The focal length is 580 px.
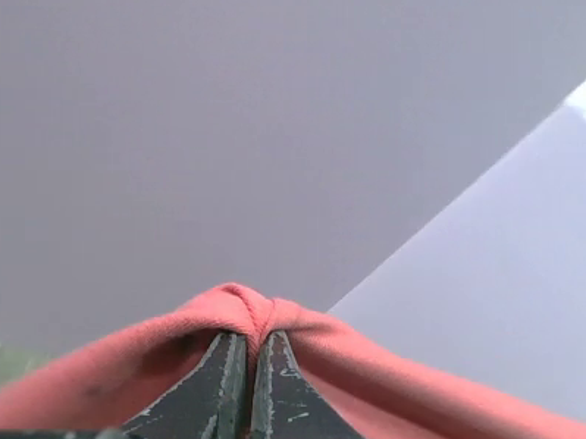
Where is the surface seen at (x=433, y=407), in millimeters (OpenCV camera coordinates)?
(51, 69, 205)

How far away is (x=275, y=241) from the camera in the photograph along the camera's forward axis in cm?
94.6

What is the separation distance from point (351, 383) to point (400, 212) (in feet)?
2.735

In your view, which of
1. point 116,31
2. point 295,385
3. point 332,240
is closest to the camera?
point 295,385

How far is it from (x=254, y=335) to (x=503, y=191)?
918 millimetres

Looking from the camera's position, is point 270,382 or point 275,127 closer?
point 270,382

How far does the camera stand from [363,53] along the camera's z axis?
74.3cm

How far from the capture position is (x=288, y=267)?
100.1 centimetres

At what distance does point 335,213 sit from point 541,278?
0.336 m

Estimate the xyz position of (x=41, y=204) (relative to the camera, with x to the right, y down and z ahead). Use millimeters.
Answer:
(-324, -19, 737)

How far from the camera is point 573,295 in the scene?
2.792 feet

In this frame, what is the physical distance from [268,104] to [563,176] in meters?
0.487

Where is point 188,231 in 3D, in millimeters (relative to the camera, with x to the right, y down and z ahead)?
(-156, 18, 862)

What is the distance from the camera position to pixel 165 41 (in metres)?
0.670

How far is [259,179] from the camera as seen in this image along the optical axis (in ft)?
2.793

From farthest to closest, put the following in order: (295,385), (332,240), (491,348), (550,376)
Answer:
1. (332,240)
2. (491,348)
3. (550,376)
4. (295,385)

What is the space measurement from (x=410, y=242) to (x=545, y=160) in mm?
264

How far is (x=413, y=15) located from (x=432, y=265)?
0.450 metres

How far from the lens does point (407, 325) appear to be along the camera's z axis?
1007mm

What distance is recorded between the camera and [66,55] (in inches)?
25.03

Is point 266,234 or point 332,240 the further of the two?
point 332,240

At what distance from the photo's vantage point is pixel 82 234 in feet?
2.600

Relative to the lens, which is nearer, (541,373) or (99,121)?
(99,121)
